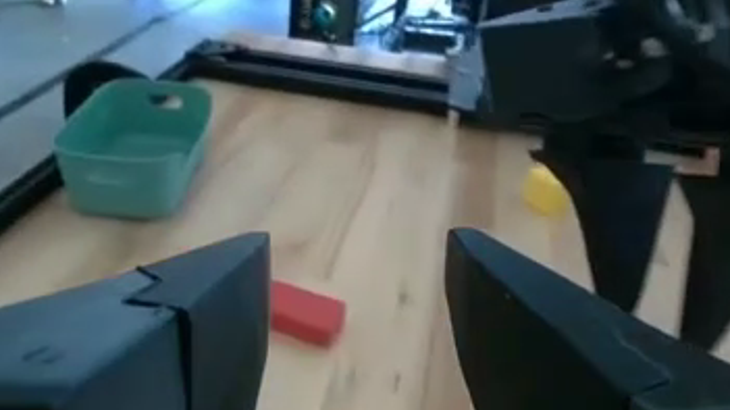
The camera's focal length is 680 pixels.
1. Please report the distance between the lens and the point at <419, 265>. Reply in plain English.
Approximately 0.516 meters.
2. does the camera sit more than 0.3 meters from the point at <44, 223>
Yes.
3. I want the one farther from the camera, the point at <179, 173> or the point at <281, 379>. Reply in plain English.
the point at <179, 173>
